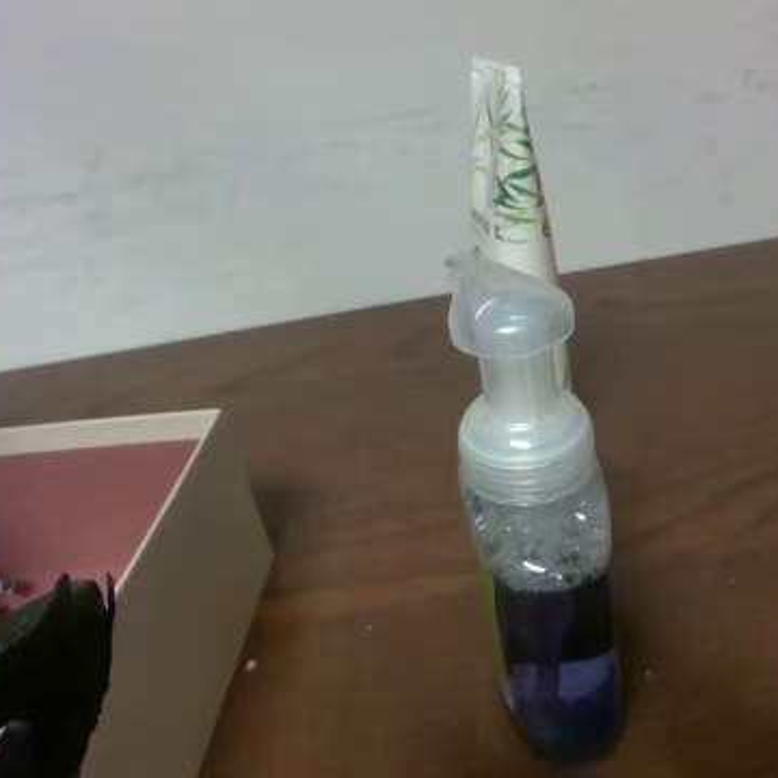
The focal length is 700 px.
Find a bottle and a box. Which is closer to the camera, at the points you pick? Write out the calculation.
Bottle: pixel (528, 457), depth ~ 19.3 cm
Box: pixel (109, 495), depth ~ 35.4 cm
Compare the depths: 19.3 < 35.4
Answer: bottle
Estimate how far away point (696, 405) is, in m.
0.429
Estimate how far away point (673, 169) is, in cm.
57.3
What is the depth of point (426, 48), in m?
0.503
